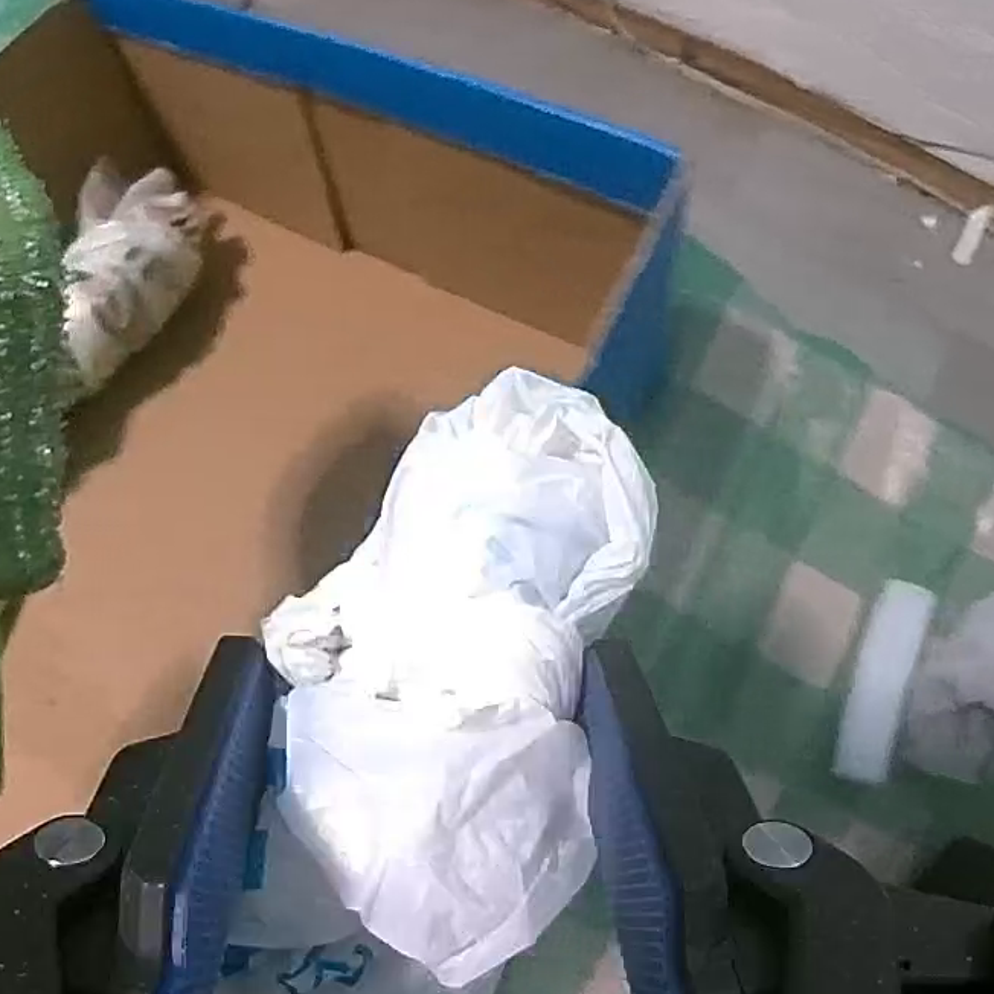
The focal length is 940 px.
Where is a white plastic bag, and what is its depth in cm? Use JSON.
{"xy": [432, 657], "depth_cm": 10.6}
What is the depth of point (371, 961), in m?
0.101
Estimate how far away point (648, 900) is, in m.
0.077
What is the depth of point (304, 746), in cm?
10.2
